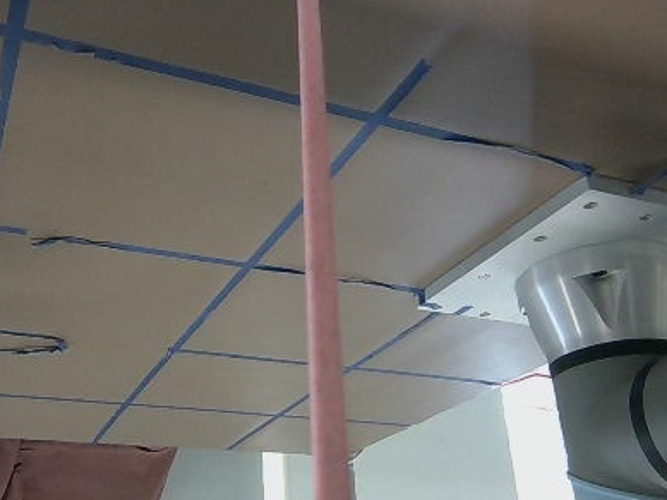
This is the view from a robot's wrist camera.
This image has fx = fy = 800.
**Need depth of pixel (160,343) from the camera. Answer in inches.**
35.5 in

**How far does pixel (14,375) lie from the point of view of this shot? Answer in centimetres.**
96.9 cm

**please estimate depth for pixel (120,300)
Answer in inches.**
30.9 in

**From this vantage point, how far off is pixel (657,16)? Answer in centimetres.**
48.4 cm

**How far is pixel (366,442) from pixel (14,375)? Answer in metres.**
0.647 m

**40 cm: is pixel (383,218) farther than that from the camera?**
yes

